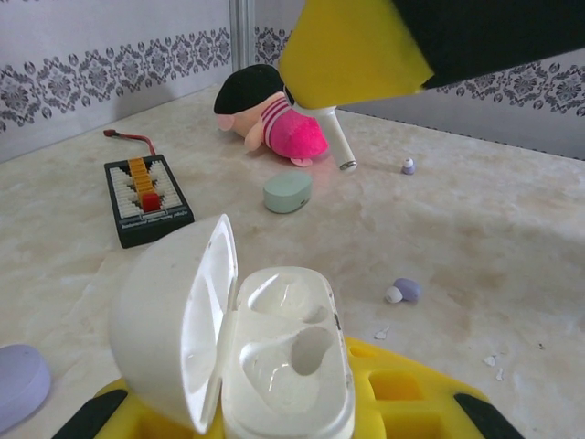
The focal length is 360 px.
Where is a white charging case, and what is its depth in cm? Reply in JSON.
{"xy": [274, 361], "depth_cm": 6.2}
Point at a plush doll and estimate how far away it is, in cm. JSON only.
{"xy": [270, 113], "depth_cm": 45.7}
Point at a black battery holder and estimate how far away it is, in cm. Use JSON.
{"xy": [145, 196], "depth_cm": 34.3}
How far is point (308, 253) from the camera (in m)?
0.324
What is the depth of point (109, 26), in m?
0.514
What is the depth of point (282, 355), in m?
0.063
